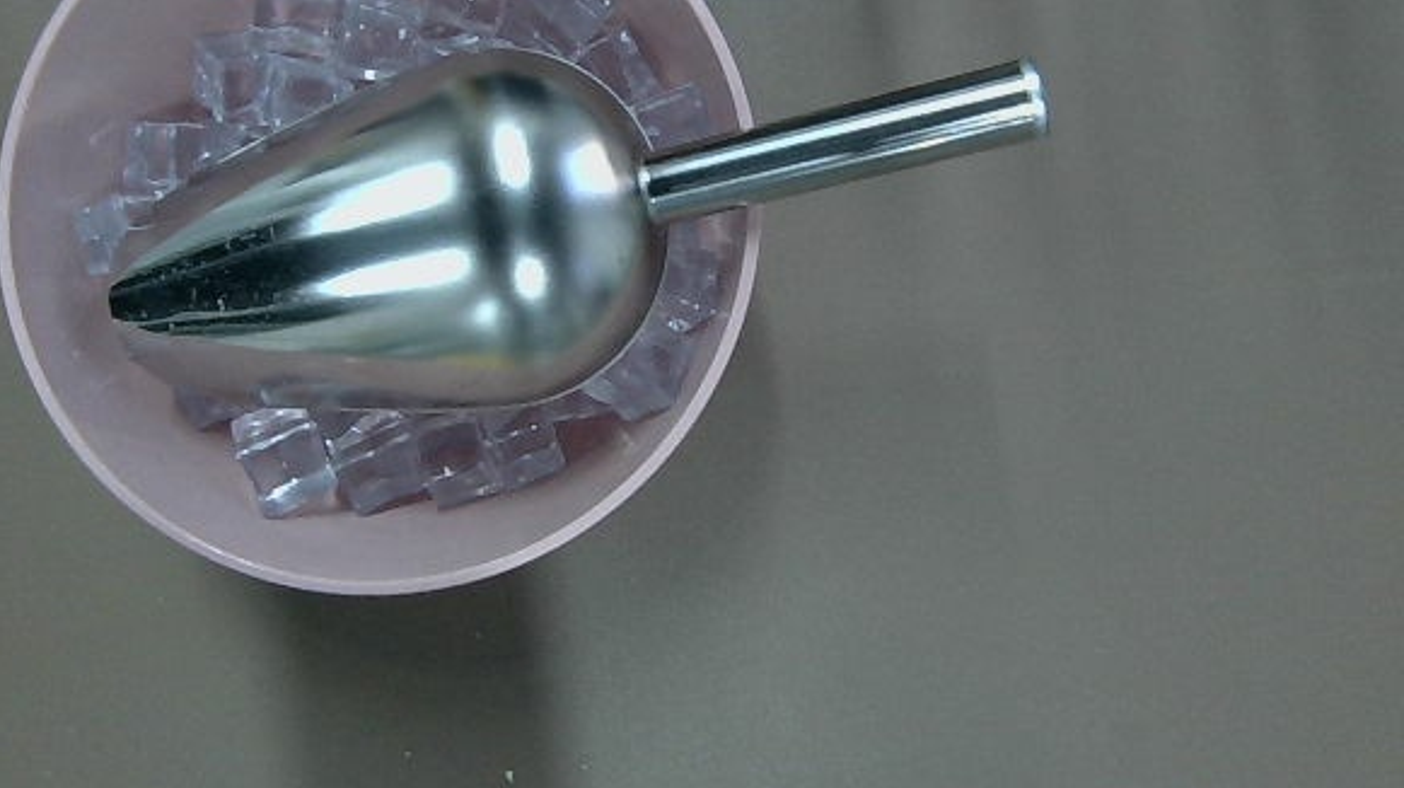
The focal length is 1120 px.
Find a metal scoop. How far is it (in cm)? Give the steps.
Pixel: (445, 240)
Edge pixels: (577, 68), (577, 383)
Apparent size = 383 - 68 = 315 px
Real size ~ 8.0 cm
Distance from the camera = focal length * real size / apparent size = 1120 * 8.0 / 315 = 28.4 cm
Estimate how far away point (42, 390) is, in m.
0.29
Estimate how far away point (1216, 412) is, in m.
0.37
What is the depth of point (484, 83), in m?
0.28
